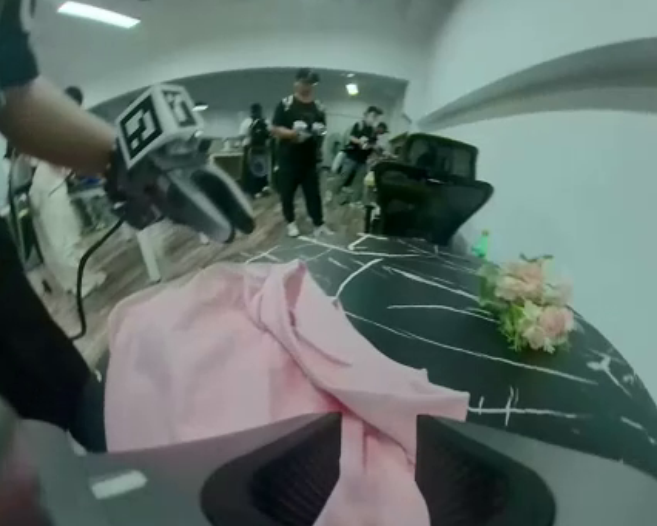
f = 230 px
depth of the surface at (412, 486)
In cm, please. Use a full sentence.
The camera sees the surface at (412, 486) at a depth of 11.3 cm.
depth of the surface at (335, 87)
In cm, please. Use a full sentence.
The camera sees the surface at (335, 87) at a depth of 376.5 cm.
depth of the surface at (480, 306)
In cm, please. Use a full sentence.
The camera sees the surface at (480, 306) at a depth of 32.4 cm.
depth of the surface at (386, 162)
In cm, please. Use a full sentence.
The camera sees the surface at (386, 162) at a depth of 89.6 cm.
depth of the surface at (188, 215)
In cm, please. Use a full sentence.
The camera sees the surface at (188, 215) at a depth of 24.6 cm.
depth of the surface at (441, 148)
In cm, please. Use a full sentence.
The camera sees the surface at (441, 148) at a depth of 79.4 cm.
